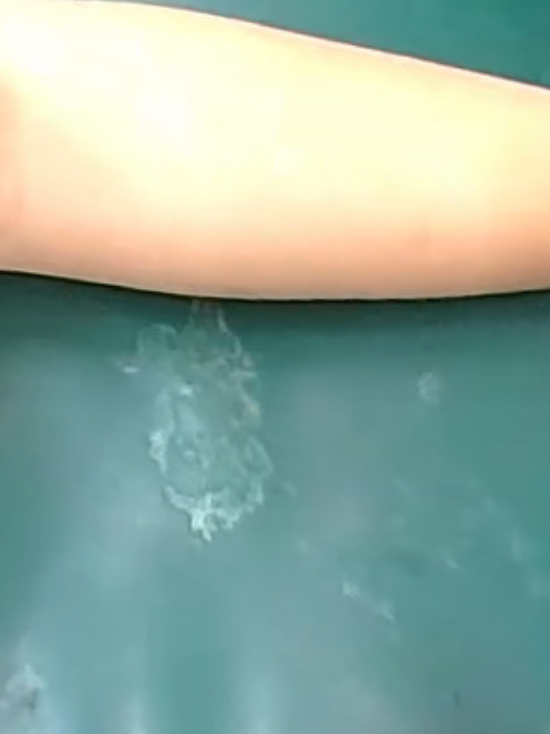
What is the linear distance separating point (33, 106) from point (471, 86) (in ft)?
0.43

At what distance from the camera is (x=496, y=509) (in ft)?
1.08

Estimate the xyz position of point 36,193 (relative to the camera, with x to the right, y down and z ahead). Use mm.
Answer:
(-67, -49, 318)

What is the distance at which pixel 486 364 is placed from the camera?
0.35 m

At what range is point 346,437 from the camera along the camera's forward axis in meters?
0.34

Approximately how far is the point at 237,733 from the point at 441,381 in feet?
0.38

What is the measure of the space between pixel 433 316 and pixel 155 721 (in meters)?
0.14

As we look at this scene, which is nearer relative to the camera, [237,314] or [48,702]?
[48,702]

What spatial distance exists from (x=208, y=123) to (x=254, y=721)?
0.16 metres

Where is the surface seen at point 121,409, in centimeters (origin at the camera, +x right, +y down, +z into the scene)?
(-4.5, 1.2, 34.2)

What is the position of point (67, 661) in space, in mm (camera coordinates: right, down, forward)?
(-54, 75, 311)

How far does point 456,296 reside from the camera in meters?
0.35

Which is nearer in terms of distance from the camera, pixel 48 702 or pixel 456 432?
pixel 48 702

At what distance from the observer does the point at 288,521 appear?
33.0 cm

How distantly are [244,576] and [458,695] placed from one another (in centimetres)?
6.5

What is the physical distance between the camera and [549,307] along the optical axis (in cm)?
35.3

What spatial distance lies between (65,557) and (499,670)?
4.75 inches

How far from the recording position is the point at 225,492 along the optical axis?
1.089 feet

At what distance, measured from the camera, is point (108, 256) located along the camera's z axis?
0.34m

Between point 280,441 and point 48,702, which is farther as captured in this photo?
point 280,441

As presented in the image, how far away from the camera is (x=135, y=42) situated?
0.33 m
